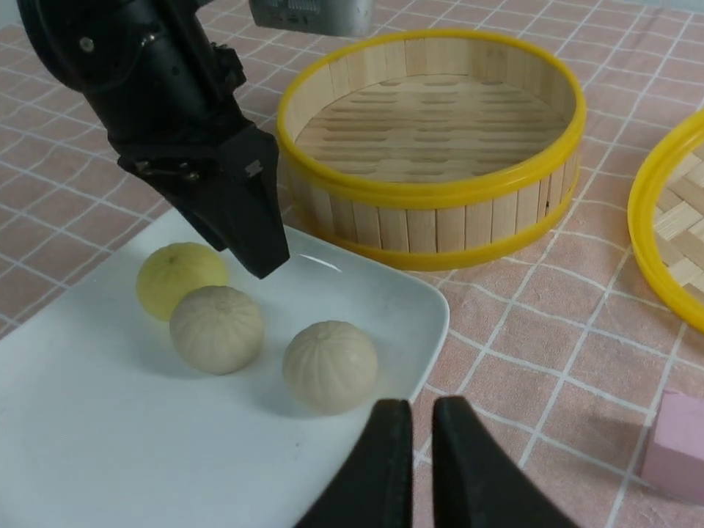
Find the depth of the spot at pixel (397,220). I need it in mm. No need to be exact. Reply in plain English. Estimated at 425 mm.
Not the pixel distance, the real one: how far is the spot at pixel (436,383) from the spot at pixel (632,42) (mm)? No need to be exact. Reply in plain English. Estimated: 451 mm.
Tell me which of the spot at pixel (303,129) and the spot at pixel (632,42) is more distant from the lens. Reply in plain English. That would be the spot at pixel (632,42).
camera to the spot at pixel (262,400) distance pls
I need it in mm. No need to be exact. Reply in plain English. That's 381 mm.
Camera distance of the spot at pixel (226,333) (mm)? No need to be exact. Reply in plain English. Around 376 mm.
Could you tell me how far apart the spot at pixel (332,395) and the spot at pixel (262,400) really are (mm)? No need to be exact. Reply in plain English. It comes to 54 mm.
